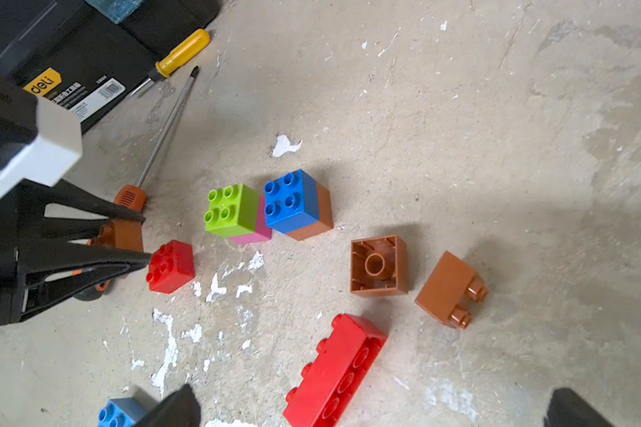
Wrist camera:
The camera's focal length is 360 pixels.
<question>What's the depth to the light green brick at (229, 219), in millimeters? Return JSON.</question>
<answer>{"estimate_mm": 261}</answer>
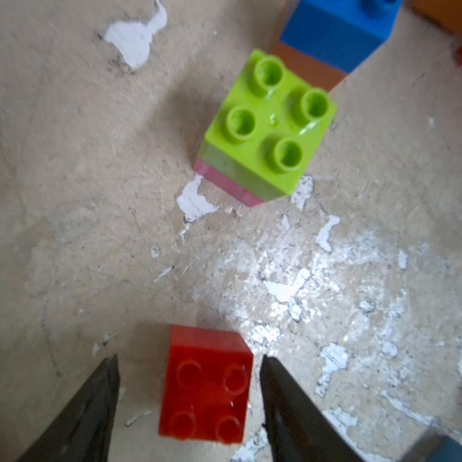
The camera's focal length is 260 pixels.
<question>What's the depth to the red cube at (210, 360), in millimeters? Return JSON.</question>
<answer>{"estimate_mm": 95}</answer>
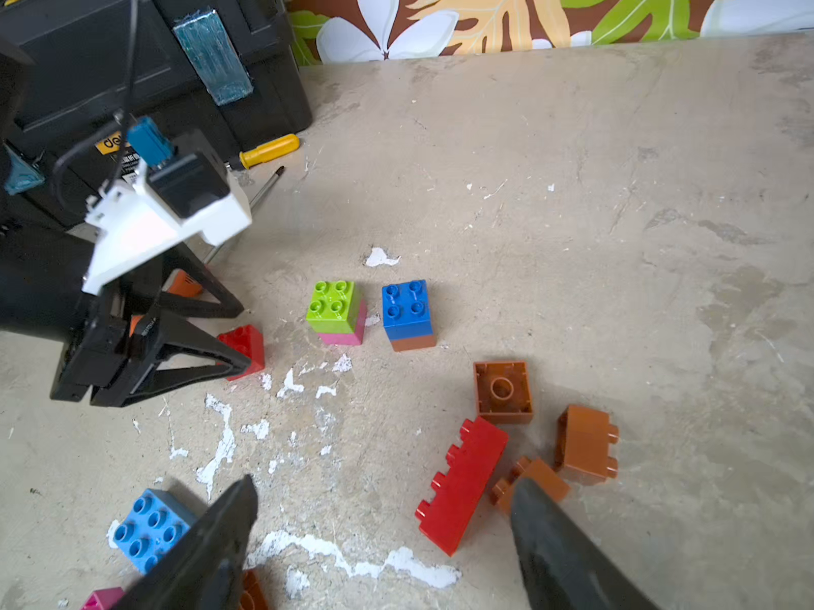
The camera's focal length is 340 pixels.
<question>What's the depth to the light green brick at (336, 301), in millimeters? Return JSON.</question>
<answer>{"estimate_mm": 243}</answer>
